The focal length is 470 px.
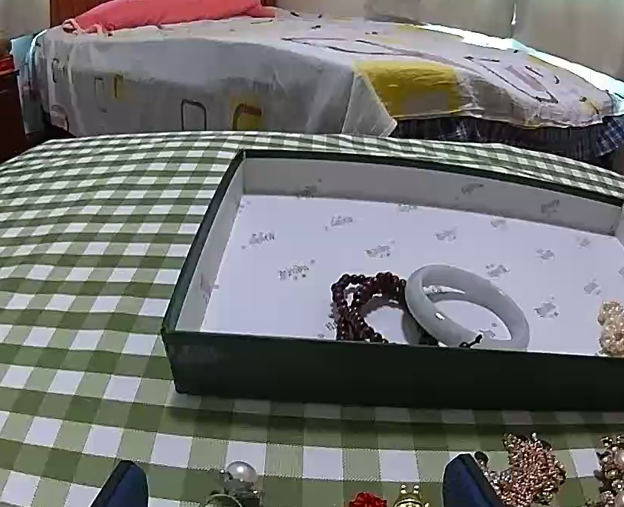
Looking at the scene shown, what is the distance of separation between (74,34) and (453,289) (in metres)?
2.031

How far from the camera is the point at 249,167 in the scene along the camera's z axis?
34.7cm

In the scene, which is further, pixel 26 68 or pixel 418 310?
pixel 26 68

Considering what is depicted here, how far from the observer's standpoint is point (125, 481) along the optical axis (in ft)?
0.305

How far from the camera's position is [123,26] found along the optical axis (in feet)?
5.680

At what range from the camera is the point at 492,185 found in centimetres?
35.0

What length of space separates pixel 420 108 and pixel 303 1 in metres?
2.253

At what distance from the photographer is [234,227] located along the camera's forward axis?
0.308 m

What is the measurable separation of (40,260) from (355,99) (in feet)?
1.477

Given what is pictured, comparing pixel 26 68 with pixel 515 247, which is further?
pixel 26 68

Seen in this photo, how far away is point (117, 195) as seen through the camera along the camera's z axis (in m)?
0.355

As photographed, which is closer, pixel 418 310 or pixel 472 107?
pixel 418 310

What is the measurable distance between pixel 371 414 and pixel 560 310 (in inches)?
5.89

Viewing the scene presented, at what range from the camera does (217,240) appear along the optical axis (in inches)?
10.49

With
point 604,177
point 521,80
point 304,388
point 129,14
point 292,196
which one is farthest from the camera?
point 129,14

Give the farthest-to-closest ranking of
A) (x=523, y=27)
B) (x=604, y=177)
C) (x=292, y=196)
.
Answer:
(x=523, y=27) > (x=604, y=177) > (x=292, y=196)

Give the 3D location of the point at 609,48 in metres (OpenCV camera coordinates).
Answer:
(1.054, -0.796, 1.333)

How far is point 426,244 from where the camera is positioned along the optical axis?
11.94 inches

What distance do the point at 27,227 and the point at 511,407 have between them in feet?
1.121

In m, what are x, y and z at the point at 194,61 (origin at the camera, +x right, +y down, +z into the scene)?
(-0.219, -0.381, 0.843)

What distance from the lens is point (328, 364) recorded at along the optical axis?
17.0 centimetres

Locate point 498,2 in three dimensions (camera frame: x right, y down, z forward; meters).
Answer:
(0.754, -1.067, 1.632)

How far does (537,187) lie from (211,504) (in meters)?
0.333
